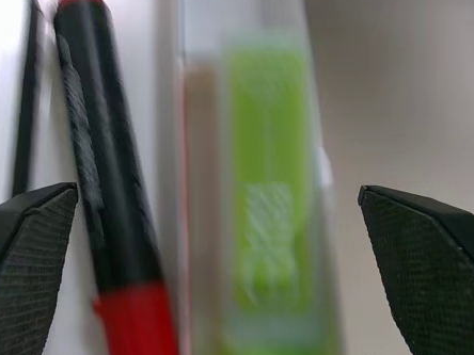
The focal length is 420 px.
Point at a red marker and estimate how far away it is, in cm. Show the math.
Location: (131, 305)
Edge pixels: (84, 209), (144, 197)
Span in pixels = √((144 − 84)² + (209 − 197)²) = 61 px
Real span ≈ 1.6 cm
Depth = focal length × real span / span in pixels = 420 × 1.6 / 61 = 11.0 cm
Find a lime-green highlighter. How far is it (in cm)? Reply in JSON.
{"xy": [279, 344], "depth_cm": 9.2}
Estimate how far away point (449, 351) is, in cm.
6.8
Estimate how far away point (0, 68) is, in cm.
12.9
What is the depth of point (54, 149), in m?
0.126
